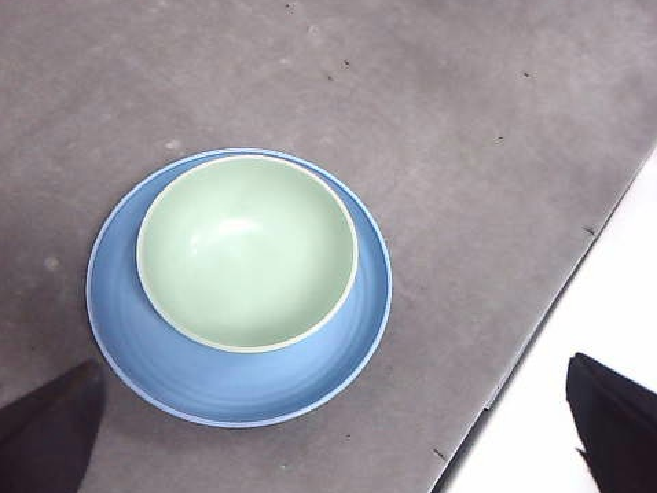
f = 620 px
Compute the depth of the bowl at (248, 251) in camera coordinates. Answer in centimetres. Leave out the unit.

44.6

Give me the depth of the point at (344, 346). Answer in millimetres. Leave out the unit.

417

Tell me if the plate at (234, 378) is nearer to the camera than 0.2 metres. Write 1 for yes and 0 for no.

0

